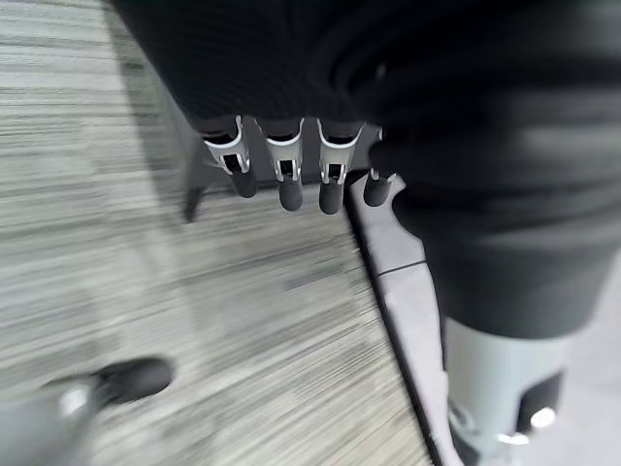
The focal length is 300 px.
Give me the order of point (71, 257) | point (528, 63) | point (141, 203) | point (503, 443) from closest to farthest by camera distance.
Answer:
point (528, 63) < point (503, 443) < point (71, 257) < point (141, 203)

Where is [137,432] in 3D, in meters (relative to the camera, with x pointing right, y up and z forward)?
(-0.324, -0.327, 0.550)

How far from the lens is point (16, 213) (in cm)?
55.0

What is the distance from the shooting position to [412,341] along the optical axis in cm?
77.1

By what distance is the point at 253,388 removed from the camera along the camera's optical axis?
67.4 cm

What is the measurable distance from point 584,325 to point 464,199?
5.0 centimetres

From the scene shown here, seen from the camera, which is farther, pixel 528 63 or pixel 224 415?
pixel 224 415

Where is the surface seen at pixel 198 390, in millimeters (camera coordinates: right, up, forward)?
(-240, -282, 616)

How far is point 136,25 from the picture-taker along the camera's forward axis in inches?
2.67

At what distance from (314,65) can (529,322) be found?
3.18 inches

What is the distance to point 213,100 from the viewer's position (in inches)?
3.31

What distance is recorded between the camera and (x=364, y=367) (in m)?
0.84

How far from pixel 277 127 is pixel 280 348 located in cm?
67.3

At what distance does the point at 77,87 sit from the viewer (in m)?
0.66

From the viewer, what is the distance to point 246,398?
661 mm

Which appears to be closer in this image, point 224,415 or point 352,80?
point 352,80

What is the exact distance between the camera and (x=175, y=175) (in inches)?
27.63

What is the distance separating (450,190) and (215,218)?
0.71 m

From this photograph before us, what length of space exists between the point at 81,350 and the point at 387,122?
2.196ft

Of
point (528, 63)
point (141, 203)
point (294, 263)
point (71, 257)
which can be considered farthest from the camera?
point (294, 263)

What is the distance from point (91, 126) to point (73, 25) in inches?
10.39

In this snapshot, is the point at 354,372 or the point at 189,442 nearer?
the point at 189,442

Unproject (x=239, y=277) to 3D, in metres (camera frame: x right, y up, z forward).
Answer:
(-0.184, -0.062, 0.714)
